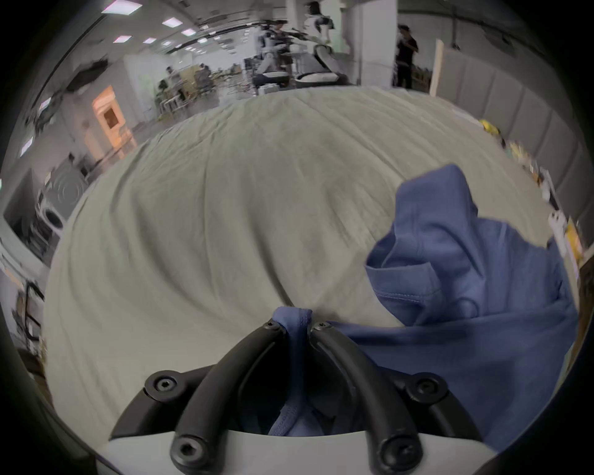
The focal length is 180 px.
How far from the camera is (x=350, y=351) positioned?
0.067 meters

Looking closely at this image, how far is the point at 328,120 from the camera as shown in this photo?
263 millimetres

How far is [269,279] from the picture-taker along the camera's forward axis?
0.380ft

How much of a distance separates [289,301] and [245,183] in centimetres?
12.8

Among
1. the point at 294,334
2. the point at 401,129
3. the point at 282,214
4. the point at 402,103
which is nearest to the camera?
the point at 294,334

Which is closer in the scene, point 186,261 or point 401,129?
point 186,261

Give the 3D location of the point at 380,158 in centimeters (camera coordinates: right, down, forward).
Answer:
(10.5, -10.1, 19.2)

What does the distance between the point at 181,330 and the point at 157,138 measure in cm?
52.3

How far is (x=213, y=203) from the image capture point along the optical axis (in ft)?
0.528

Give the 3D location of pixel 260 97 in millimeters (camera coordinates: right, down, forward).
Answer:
(-112, -428, 417)

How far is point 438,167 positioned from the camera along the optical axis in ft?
0.601

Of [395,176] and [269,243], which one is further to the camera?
[395,176]

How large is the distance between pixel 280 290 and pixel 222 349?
0.055 m

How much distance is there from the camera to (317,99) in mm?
361

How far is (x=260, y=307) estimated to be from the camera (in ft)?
0.346

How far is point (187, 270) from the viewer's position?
12.2 cm

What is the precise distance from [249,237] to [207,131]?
29.6cm

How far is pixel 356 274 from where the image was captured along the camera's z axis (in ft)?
0.375

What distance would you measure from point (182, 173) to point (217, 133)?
0.126 meters

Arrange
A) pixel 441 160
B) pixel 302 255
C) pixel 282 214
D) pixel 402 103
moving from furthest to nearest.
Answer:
pixel 402 103
pixel 441 160
pixel 282 214
pixel 302 255

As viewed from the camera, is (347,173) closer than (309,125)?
Yes

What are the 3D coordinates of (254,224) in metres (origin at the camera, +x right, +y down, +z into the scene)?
(-0.036, -0.012, 0.143)

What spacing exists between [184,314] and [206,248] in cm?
5.5
